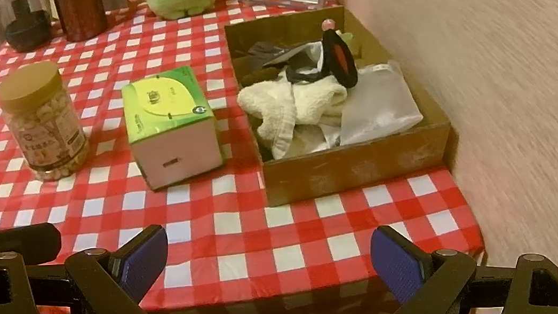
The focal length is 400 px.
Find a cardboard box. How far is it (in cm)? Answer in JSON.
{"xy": [170, 124], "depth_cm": 41.8}
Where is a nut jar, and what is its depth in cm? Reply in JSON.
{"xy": [40, 117], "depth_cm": 44.0}
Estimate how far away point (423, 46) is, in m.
0.478
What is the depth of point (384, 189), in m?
0.429
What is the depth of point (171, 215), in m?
0.429
